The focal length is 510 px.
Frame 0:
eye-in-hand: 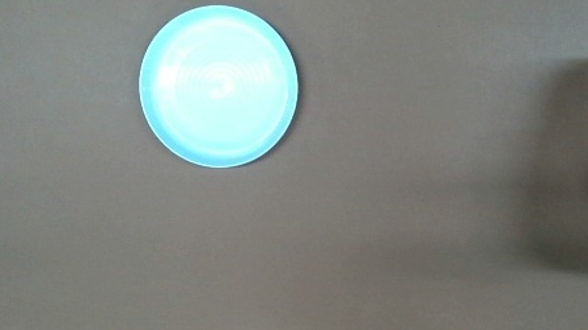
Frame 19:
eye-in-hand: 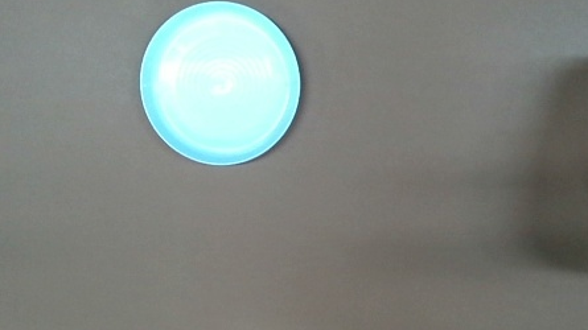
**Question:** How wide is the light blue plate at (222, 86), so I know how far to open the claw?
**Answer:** 18.4 cm

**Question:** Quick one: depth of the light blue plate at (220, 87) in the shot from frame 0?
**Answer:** 60.3 cm

